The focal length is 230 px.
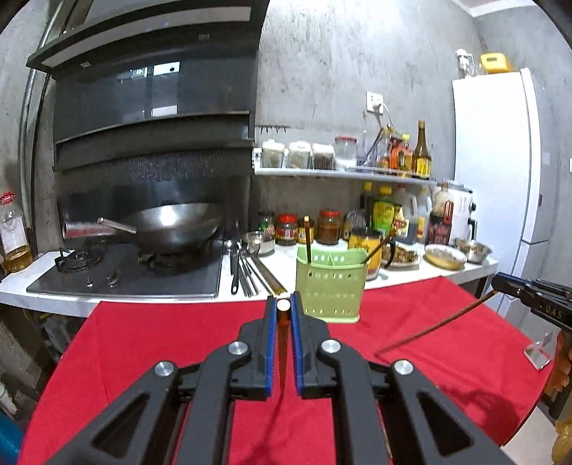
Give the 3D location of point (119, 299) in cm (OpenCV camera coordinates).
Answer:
(-41.3, 16.0, 45.7)

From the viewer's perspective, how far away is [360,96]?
85.5 cm

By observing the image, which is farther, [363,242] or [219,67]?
[219,67]

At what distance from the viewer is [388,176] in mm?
843

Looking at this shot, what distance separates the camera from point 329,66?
2.600 ft

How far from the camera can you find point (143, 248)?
54.8 cm

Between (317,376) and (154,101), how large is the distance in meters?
0.92

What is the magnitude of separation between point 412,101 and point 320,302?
3.501 feet

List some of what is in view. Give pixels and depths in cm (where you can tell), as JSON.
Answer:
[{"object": "chopstick", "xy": [282, 355]}, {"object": "red cloth", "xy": [167, 351], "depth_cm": 33.0}, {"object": "green holder", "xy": [331, 290], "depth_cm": 42.9}, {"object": "wok", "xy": [175, 226]}]

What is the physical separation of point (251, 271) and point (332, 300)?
30.7 centimetres

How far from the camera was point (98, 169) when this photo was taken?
700 mm

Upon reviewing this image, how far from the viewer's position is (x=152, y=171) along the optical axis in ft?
2.51

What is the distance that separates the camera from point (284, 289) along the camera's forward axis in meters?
0.57

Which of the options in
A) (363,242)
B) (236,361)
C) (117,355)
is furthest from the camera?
(363,242)

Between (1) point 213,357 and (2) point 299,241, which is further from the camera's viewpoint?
(2) point 299,241

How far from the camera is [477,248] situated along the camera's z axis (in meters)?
0.77

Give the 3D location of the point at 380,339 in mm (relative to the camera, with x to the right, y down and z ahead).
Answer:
(182, 201, 389)

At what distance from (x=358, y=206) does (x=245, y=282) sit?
616 millimetres
